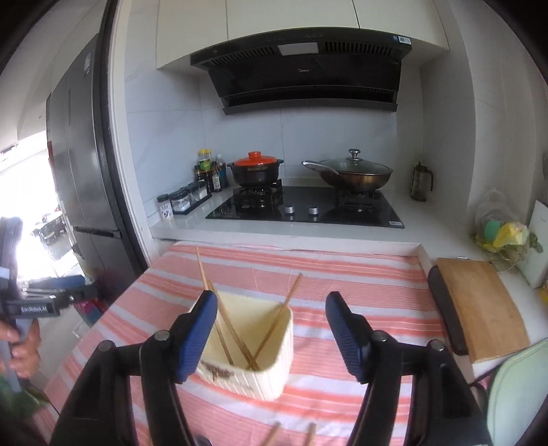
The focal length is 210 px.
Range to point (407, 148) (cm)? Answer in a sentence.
From where the picture was taken, point (407, 148) is about 87 centimetres away.

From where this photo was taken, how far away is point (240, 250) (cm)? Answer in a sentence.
Point (240, 250) is at a depth of 69 centimetres.

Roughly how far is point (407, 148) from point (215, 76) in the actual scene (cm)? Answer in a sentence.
The vector from point (407, 148) to point (215, 76) has a length of 104 centimetres.

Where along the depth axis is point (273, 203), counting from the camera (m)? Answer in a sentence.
Measured from the camera, point (273, 203) is 0.88 metres away.

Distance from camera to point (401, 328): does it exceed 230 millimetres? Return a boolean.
true

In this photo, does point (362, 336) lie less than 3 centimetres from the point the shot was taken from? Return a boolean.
false

